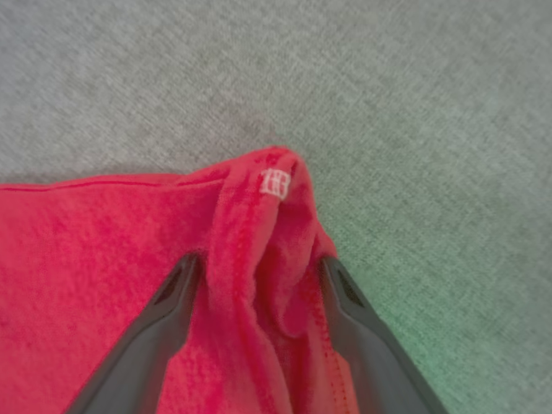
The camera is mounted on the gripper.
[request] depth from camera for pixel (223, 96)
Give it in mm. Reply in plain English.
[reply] From the lens, pixel (223, 96) is about 116 mm away.
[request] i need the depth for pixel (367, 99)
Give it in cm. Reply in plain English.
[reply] The camera is separated from pixel (367, 99) by 11.7 cm.
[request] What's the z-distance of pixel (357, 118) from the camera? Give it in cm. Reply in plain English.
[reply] The camera sees pixel (357, 118) at a depth of 11.7 cm.
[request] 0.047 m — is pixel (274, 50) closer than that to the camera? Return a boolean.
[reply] false
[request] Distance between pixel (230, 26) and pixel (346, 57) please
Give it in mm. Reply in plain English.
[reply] distance from pixel (230, 26) to pixel (346, 57) is roughly 45 mm
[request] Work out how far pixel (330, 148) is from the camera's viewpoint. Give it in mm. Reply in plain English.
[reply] From the viewpoint of this photo, pixel (330, 148) is 115 mm away.
